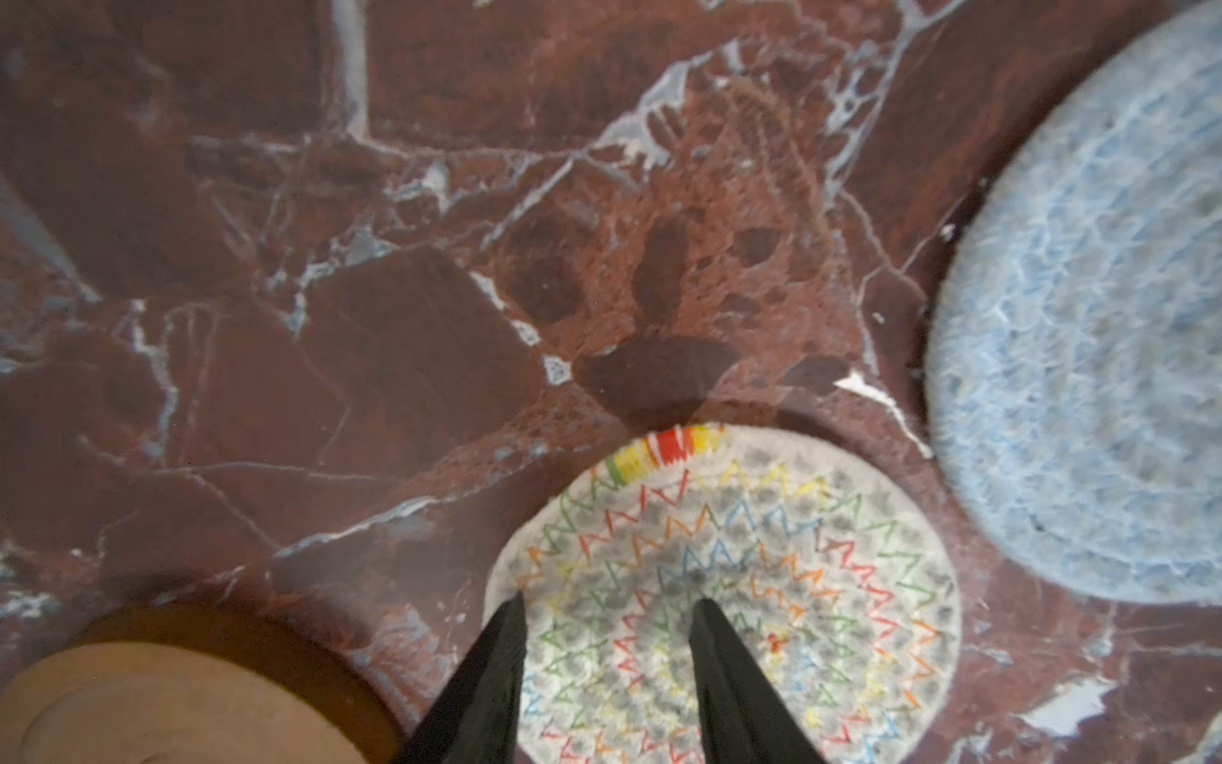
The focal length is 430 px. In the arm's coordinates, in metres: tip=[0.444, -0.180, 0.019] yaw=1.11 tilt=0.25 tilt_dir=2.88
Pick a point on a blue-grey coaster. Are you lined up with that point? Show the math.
Blue-grey coaster: pixel (1075, 356)
Where the gripper would land: (606, 615)
Gap right in the image ≈ 0.089 m
Gap up in the image ≈ 0.057 m
Image right, in the arm's axes = (cos(yaw), sin(yaw)) = (cos(1.11), sin(1.11)) = (0.445, 0.896)
Image up, in the arm's axes = (-sin(yaw), cos(yaw)) = (-0.896, 0.445)
Move = gap right × image right + gap up × image up = 0.089 × (0.445, 0.896) + 0.057 × (-0.896, 0.445) = (-0.011, 0.105) m
Target = tip + move = (0.444, -0.180) + (-0.011, 0.105) = (0.433, -0.075) m
Length of the move = √((-0.011)² + 0.105²) = 0.106 m
Lined up (within 0.02 m)? 0.106 ≥ 0.02, so no
